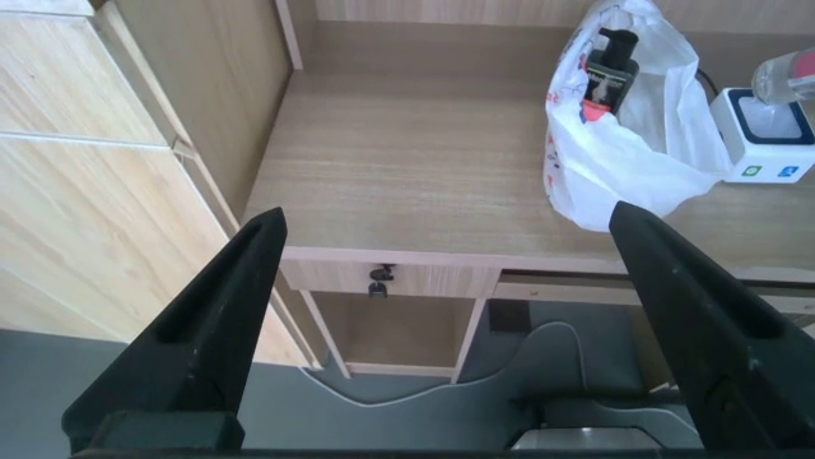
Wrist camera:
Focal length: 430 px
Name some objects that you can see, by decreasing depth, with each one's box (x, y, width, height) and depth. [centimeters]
1. white plastic bag: [544, 0, 188, 231], 53.2 cm
2. black pump bottle: [585, 28, 54, 87], 52.4 cm
3. white electronic device: [711, 88, 104, 96], 51.2 cm
4. clear plastic bottle: [753, 47, 62, 58], 50.1 cm
5. wooden cabinet: [0, 0, 327, 367], 41.7 cm

